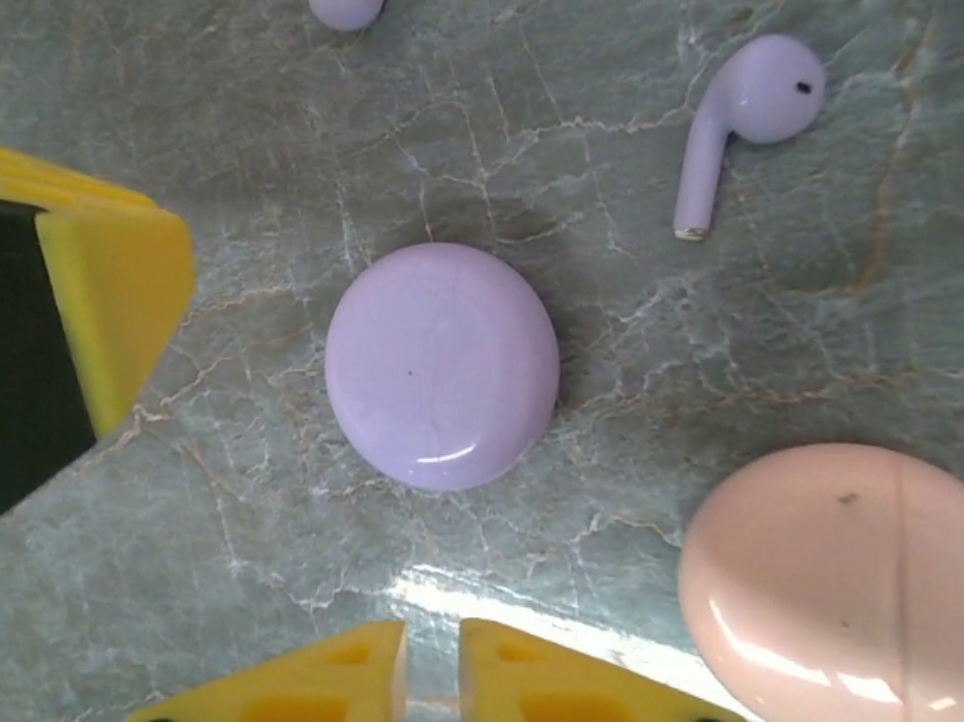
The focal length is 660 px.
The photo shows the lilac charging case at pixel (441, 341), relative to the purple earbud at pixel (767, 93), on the left.
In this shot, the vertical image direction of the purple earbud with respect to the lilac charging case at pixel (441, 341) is up.
